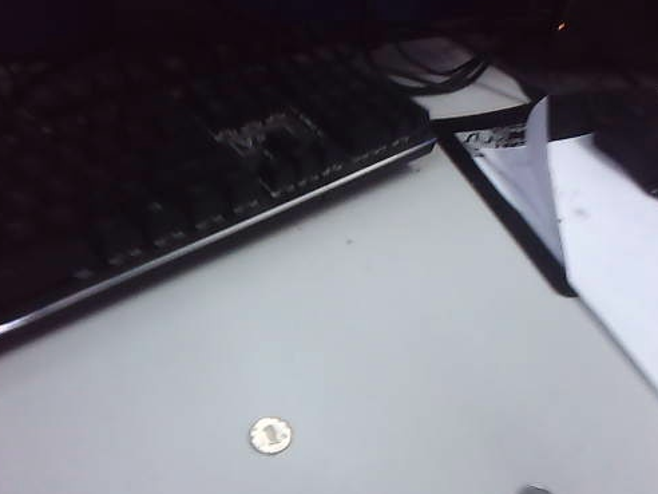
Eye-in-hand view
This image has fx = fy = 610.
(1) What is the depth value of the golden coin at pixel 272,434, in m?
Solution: 0.273 metres
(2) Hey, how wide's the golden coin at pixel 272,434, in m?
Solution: 0.019 metres
